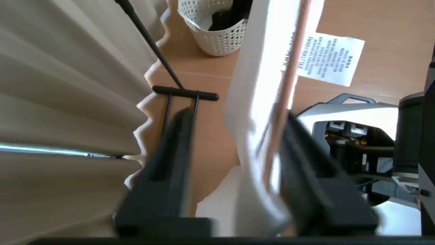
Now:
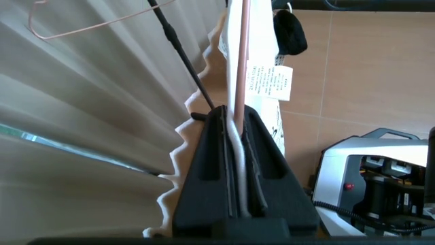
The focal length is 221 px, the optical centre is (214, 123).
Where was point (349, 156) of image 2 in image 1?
[315, 123]
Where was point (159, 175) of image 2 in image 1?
[123, 157]
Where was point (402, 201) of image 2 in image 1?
[360, 161]
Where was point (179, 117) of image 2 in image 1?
[140, 92]
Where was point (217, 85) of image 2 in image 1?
[178, 54]
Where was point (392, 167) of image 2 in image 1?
[352, 130]
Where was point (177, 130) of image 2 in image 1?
[138, 106]
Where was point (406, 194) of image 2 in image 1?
[364, 154]
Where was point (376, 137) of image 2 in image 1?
[339, 103]
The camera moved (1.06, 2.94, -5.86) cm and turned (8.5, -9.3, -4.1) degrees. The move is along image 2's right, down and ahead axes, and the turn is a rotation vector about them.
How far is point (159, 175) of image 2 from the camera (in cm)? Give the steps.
Match in image 1: (123, 157)
Lens distortion: small
Corrected for the turn = (123, 157) rotated by (-8.5, 9.3, 4.1) degrees = (157, 184)
Parallax in y = 184 − 175 = 9 px, too small to triangulate
Depth ≈ 123.8 cm
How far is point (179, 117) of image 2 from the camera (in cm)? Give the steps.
Match in image 1: (140, 92)
Lens distortion: small
Corrected for the turn = (140, 92) rotated by (-8.5, 9.3, 4.1) degrees = (180, 122)
Parallax in y = 122 − 117 = 5 px, too small to triangulate
Depth ≈ 138.9 cm
